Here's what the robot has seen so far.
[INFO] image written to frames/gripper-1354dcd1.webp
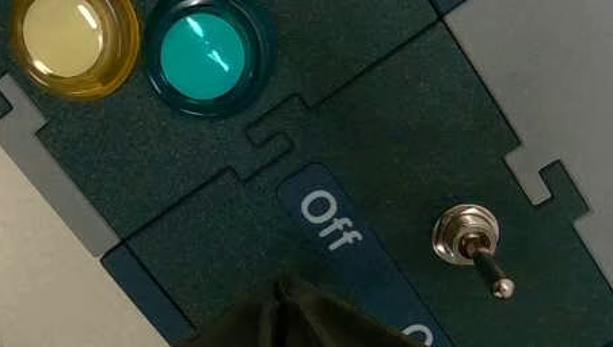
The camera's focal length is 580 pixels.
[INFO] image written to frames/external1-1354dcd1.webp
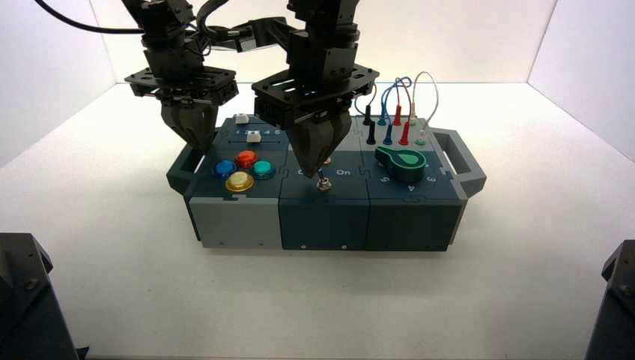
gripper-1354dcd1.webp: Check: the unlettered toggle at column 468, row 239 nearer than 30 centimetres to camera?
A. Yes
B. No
A
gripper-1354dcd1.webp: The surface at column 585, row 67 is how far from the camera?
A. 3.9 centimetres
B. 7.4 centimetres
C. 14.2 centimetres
C
